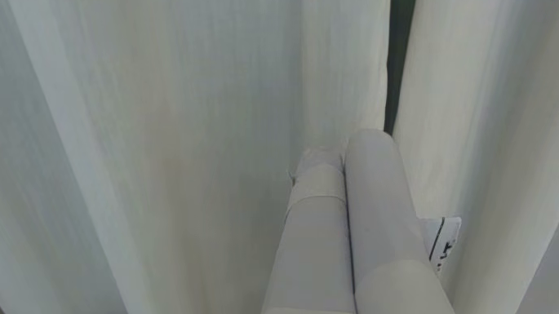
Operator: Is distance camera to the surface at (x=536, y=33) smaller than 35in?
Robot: yes
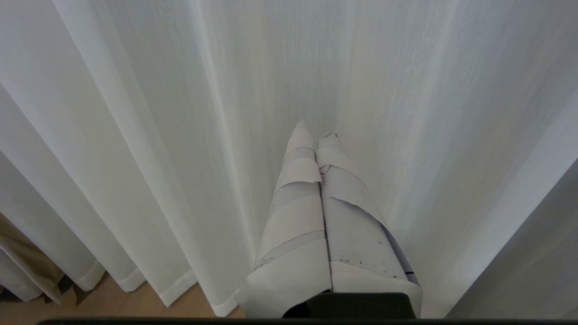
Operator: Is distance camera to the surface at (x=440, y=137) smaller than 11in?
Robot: no
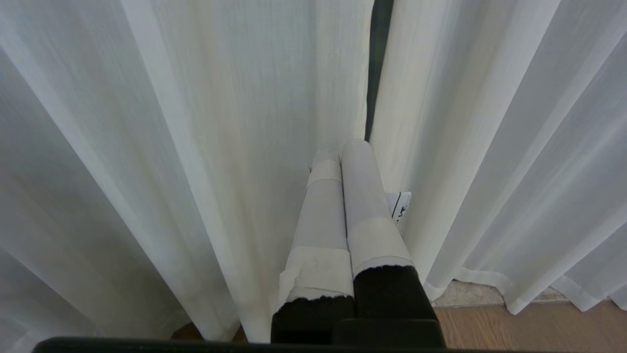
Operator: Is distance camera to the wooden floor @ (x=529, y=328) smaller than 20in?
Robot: no
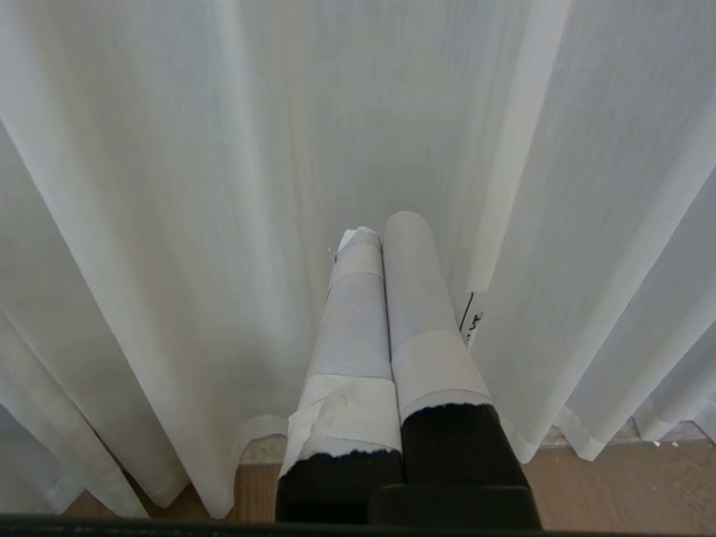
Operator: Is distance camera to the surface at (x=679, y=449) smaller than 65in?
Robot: yes
